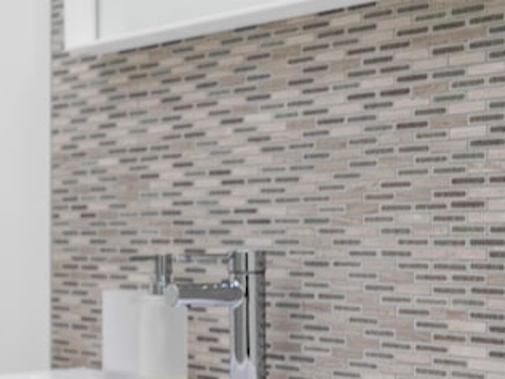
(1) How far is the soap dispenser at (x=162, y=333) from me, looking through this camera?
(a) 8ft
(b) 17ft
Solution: a
